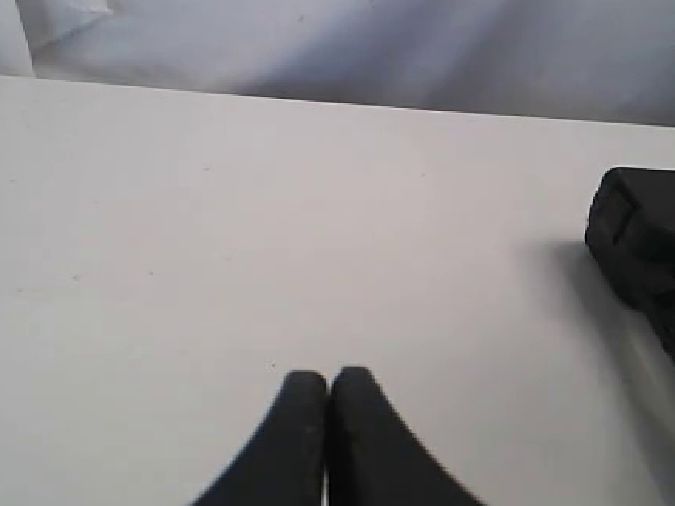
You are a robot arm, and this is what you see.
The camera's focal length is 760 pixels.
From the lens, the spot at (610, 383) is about 39.7 centimeters away.
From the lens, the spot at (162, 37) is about 83.0 centimeters away.
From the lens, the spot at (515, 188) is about 56.8 centimeters away.
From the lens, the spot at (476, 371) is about 39.8 centimeters away.
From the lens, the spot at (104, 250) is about 46.9 centimeters away.
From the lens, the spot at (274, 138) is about 61.6 centimeters away.
